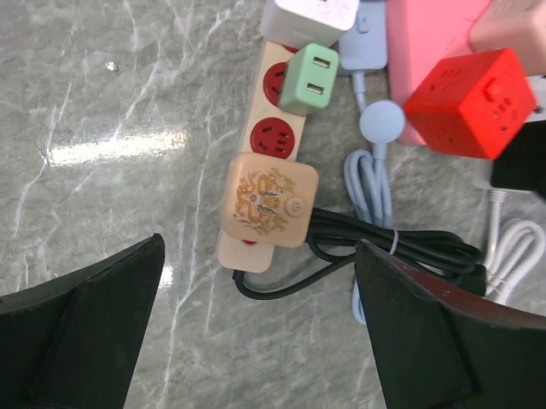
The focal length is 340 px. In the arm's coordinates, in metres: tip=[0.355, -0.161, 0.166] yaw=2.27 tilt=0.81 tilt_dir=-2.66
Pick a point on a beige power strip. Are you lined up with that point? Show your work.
Beige power strip: pixel (252, 257)
Going straight down, the gripper lands at: (240, 224)
Error right in the image ≈ 0.017 m
Error up in the image ≈ -0.038 m
Image right, in the arm's axes = (cos(yaw), sin(yaw)) = (cos(2.27), sin(2.27)) = (-0.644, 0.765)
Image up, in the arm's axes = (-sin(yaw), cos(yaw)) = (-0.765, -0.644)
Move = error right * image right + error up * image up = 0.017 * (-0.644, 0.765) + (-0.038) * (-0.765, -0.644) = (0.018, 0.037) m
New position = tip + move = (0.355, -0.161) + (0.018, 0.037) = (0.373, -0.124) m
Distance to move = sqrt(0.018^2 + 0.037^2) = 0.041 m
Lined up (within 0.02 m)? 0.041 >= 0.02, so no
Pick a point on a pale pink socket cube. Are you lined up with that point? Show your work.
Pale pink socket cube: pixel (513, 23)
Going straight down, the gripper lands at: (240, 224)
Error right in the image ≈ 0.202 m
Error up in the image ≈ 0.146 m
Image right, in the arm's axes = (cos(yaw), sin(yaw)) = (cos(2.27), sin(2.27)) = (-0.644, 0.765)
Image up, in the arm's axes = (-sin(yaw), cos(yaw)) = (-0.765, -0.644)
Move = error right * image right + error up * image up = 0.202 * (-0.644, 0.765) + 0.146 * (-0.765, -0.644) = (-0.242, 0.061) m
New position = tip + move = (0.355, -0.161) + (-0.242, 0.061) = (0.113, -0.100) m
Distance to move = sqrt((-0.242)^2 + 0.061^2) = 0.250 m
Lined up (within 0.02 m)? 0.250 >= 0.02, so no
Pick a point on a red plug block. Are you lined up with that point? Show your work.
Red plug block: pixel (469, 108)
Going straight down, the gripper lands at: (240, 224)
Error right in the image ≈ 0.158 m
Error up in the image ≈ 0.079 m
Image right, in the arm's axes = (cos(yaw), sin(yaw)) = (cos(2.27), sin(2.27)) = (-0.644, 0.765)
Image up, in the arm's axes = (-sin(yaw), cos(yaw)) = (-0.765, -0.644)
Move = error right * image right + error up * image up = 0.158 * (-0.644, 0.765) + 0.079 * (-0.765, -0.644) = (-0.162, 0.070) m
New position = tip + move = (0.355, -0.161) + (-0.162, 0.070) = (0.193, -0.091) m
Distance to move = sqrt((-0.162)^2 + 0.070^2) = 0.176 m
Lined up (within 0.02 m)? 0.176 >= 0.02, so no
